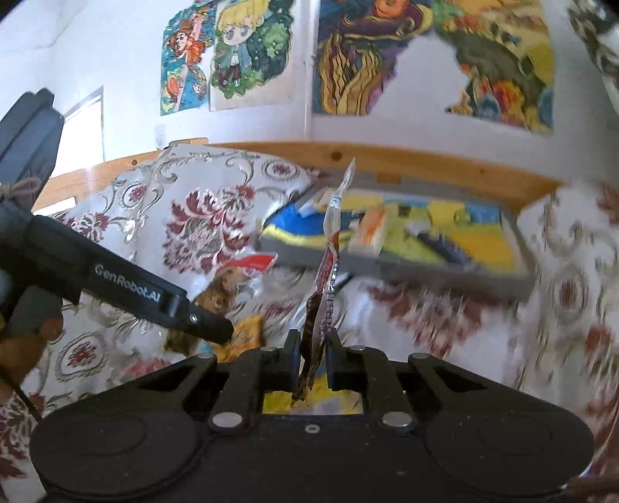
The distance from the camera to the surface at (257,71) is 58.9 centimeters.
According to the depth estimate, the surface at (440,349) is 24.7 centimeters from the camera.
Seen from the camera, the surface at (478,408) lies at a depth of 5.4 centimeters.
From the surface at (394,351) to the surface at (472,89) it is 52.4 centimeters.
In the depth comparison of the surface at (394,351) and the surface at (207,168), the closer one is the surface at (394,351).
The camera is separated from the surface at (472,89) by 43.2 centimeters.
